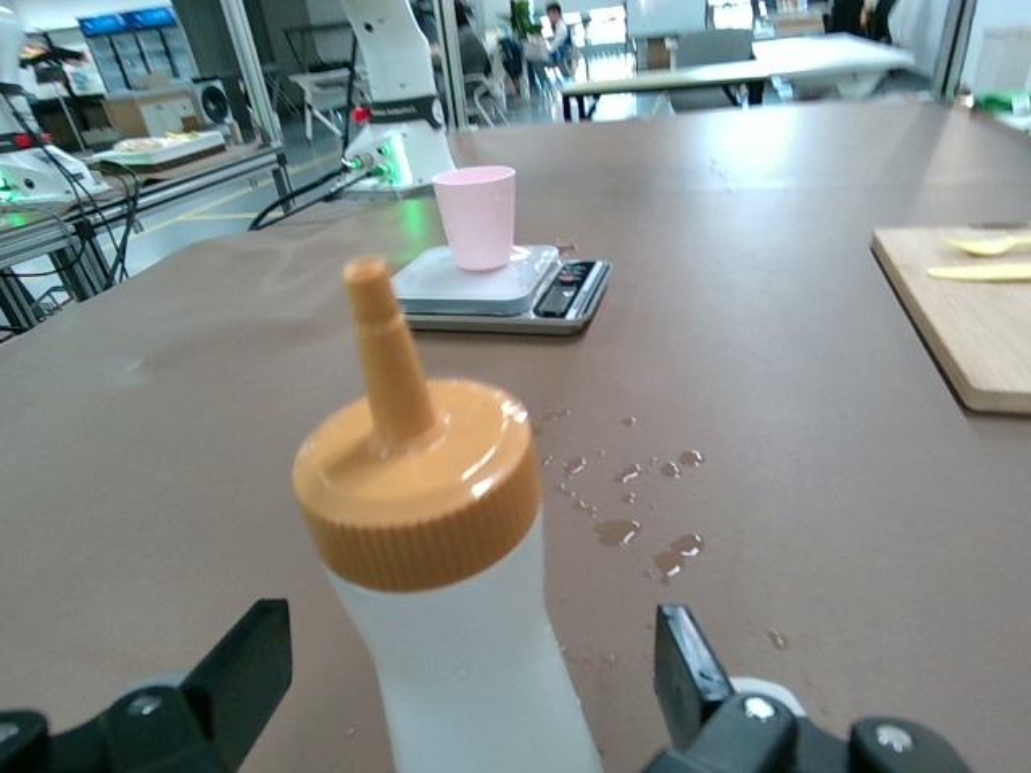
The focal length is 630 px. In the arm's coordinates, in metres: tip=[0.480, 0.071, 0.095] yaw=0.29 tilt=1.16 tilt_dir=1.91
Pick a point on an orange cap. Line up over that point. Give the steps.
Orange cap: at (416, 483)
Where the gripper would land: (478, 616)
Offset right in the picture ≈ -0.003 m
Offset up in the picture ≈ -0.016 m (as if seen from straight overhead; perspective puts the point's pixel above the landing spot)
Picture right, in the arm's axes = (cos(yaw), sin(yaw)) = (cos(0.29), sin(0.29)) = (0.958, 0.286)
Picture up, in the arm's axes = (-sin(yaw), cos(yaw)) = (-0.286, 0.958)
Move = offset right × picture right + offset up × picture up = -0.003 × (0.958, 0.286) + (-0.016) × (-0.286, 0.958) = (0.002, -0.016) m
Goal = tip + move = (0.480, 0.071) + (0.002, -0.016) = (0.482, 0.055) m
Distance to move = √(0.002² + (-0.016)²) = 0.016 m
Lined up to begin with (within 0.02 m)? 0.016 < 0.02, so yes
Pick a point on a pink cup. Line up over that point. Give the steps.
Pink cup: at (474, 194)
Where the gripper would land: (478, 616)
Offset right in the picture ≈ -0.020 m
Offset up in the picture ≈ 0.440 m
Picture right, in the arm's axes = (cos(yaw), sin(yaw)) = (cos(0.29), sin(0.29)) = (0.958, 0.286)
Picture up, in the arm's axes = (-sin(yaw), cos(yaw)) = (-0.286, 0.958)
Move = offset right × picture right + offset up × picture up = -0.020 × (0.958, 0.286) + 0.440 × (-0.286, 0.958) = (-0.145, 0.416) m
Goal = tip + move = (0.480, 0.071) + (-0.145, 0.416) = (0.335, 0.487) m
Distance to move = √((-0.145)² + 0.416²) = 0.441 m
Lined up to begin with (within 0.02 m)? 0.441 ≥ 0.02, so no
